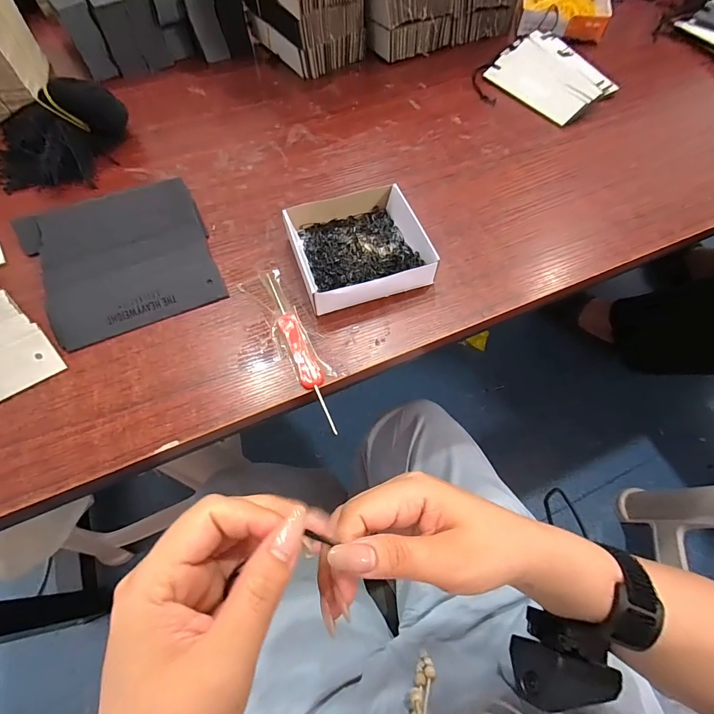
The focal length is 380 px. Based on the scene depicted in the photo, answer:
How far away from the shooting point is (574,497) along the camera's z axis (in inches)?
36.96

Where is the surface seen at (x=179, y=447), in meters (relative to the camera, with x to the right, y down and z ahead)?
(-0.123, 0.062, 0.265)

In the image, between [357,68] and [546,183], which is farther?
[357,68]

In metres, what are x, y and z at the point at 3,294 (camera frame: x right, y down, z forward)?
(-0.268, -0.047, 0.291)

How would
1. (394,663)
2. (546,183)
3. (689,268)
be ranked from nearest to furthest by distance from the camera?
(394,663), (546,183), (689,268)

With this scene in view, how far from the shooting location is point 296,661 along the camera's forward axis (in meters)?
0.353

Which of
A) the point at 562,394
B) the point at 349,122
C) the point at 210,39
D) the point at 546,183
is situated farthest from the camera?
the point at 562,394

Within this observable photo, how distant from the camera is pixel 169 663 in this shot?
12.5 cm

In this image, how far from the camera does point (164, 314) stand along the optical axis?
1.010 ft

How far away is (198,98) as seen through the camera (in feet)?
1.529

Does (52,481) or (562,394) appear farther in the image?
(562,394)

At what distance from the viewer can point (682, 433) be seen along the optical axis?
103.3 cm

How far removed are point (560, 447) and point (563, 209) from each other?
85.1cm

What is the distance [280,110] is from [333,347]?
0.329 meters

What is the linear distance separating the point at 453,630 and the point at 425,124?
20.44 inches

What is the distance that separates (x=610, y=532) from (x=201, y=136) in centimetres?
110.3

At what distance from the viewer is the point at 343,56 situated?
0.491 metres

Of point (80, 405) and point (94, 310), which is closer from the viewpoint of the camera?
point (80, 405)

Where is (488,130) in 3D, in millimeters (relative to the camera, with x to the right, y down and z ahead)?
(147, -252, 427)

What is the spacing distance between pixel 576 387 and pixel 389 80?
930mm

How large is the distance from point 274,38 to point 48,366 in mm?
475

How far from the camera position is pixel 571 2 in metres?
0.516

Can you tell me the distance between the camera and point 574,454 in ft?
3.347
